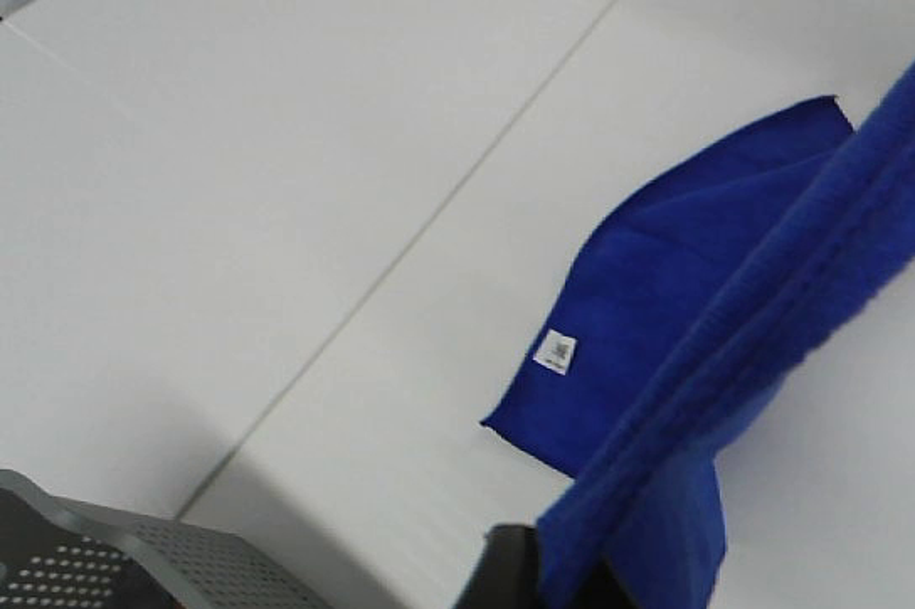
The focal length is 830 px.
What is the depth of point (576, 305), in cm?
56.9
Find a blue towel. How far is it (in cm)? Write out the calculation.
Location: (663, 253)
Edge pixels: (513, 443), (779, 112)
Apparent size = √((779 - 513)² + (443 - 112)²) = 425 px
Physical size ≈ 28.3 cm
Distance from the camera = focal length × physical size / apparent size = 830 × 28.3 / 425 = 55.3 cm
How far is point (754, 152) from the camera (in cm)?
55.6
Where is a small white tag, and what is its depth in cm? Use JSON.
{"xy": [555, 352], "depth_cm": 56.4}
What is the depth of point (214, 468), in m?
0.626
